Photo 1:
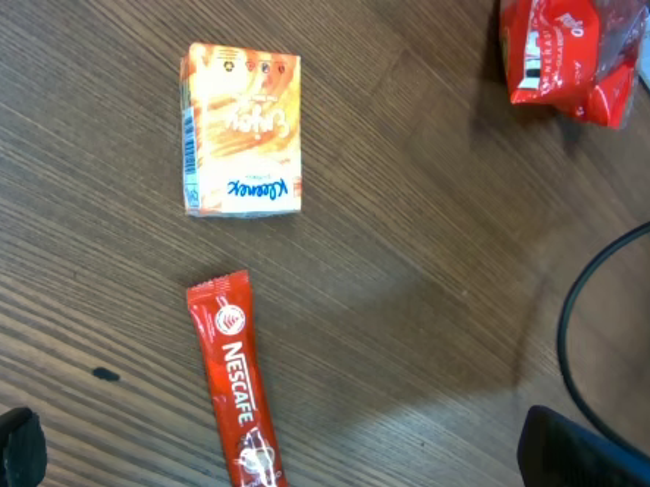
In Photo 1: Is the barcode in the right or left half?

left

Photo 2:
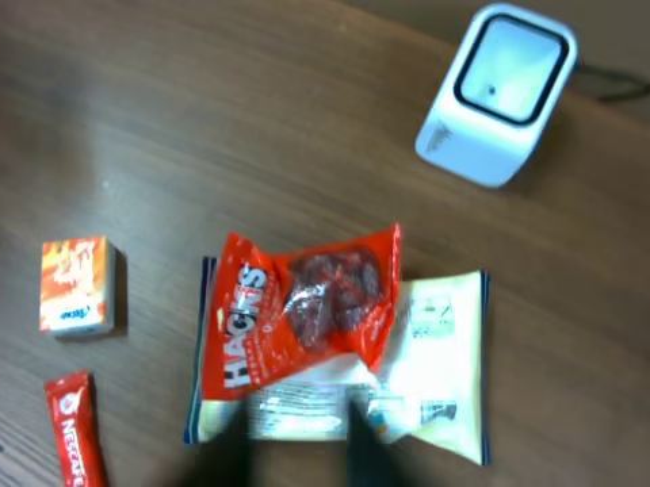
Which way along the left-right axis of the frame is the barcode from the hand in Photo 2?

right

